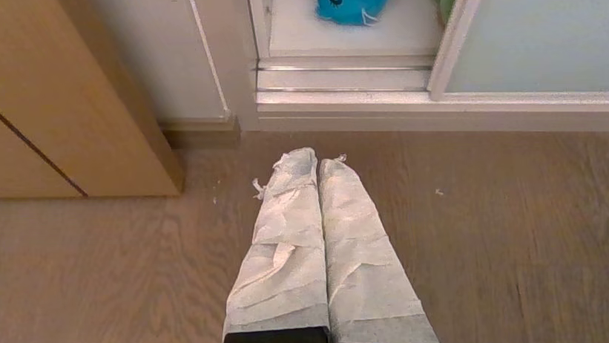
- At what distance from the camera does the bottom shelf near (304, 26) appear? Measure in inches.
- 33.9 in
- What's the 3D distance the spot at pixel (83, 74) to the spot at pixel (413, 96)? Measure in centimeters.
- 52.0 cm
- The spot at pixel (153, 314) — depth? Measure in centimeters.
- 72.6 cm
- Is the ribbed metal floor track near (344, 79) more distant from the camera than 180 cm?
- Nope
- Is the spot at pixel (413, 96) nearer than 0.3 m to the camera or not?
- Nope
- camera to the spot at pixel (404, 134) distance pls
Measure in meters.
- 0.862 m
